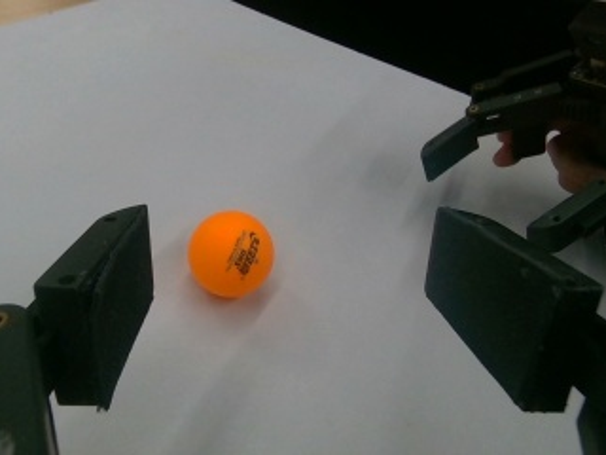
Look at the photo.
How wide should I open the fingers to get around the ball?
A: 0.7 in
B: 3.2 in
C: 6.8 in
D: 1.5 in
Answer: D
